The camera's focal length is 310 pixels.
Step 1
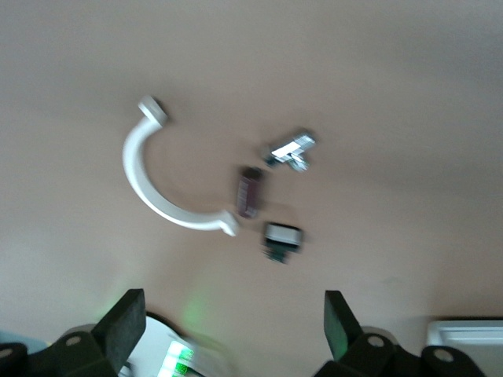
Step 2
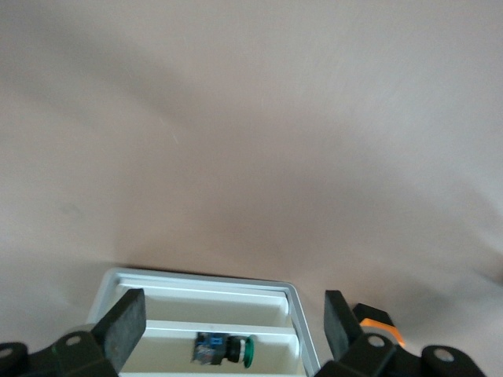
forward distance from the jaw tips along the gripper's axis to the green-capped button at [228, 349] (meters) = 0.214
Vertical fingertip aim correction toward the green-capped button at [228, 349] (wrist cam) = down
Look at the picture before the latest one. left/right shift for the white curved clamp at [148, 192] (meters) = left by 0.132
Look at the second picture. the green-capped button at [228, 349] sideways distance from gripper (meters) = left by 0.023
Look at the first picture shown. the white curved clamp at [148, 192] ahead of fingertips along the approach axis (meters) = 0.252
